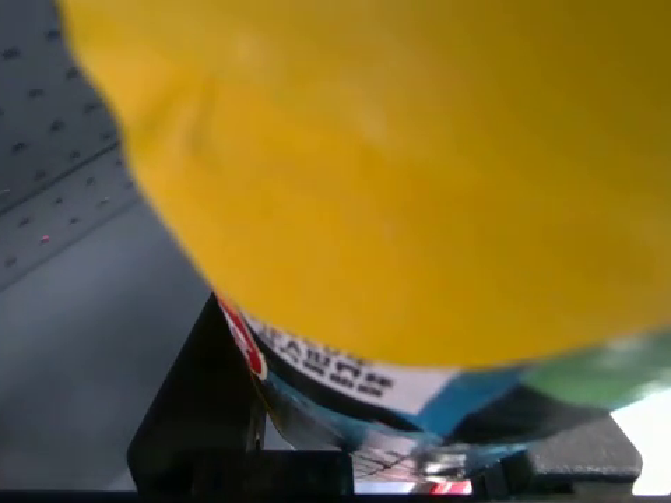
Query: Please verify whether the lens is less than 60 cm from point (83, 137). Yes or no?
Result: Yes.
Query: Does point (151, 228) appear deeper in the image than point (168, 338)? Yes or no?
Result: Yes.
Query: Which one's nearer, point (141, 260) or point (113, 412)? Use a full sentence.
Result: Looking at point (141, 260) and point (113, 412), what sits nearer the lens is point (113, 412).
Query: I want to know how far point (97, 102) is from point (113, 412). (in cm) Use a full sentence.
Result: A string stretched from point (97, 102) to point (113, 412) would measure 19.2 cm.
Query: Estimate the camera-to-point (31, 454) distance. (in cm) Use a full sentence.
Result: The camera is separated from point (31, 454) by 25.3 cm.
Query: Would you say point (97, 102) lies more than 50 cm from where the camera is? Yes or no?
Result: No.
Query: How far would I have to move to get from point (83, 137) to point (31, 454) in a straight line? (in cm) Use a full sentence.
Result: As the crow flies, point (83, 137) to point (31, 454) is 19.3 cm.
